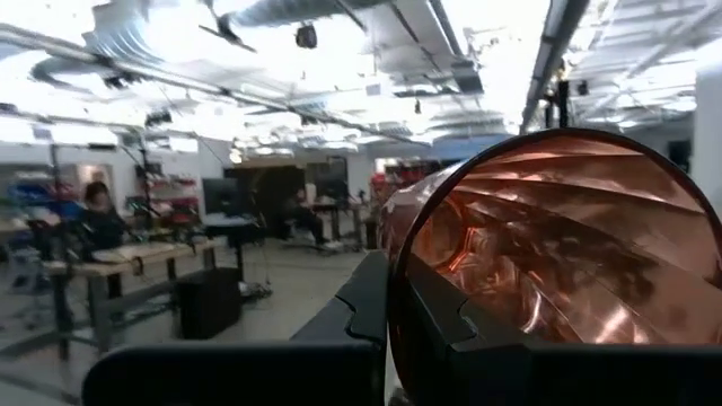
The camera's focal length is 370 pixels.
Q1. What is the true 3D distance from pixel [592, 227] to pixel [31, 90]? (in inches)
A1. 213 in

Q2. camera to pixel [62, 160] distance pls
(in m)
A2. 3.89 m

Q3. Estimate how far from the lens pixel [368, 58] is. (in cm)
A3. 480 cm

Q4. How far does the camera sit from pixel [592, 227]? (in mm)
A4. 139 mm

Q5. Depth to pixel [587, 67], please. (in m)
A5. 4.75 m

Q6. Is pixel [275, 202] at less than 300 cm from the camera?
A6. no

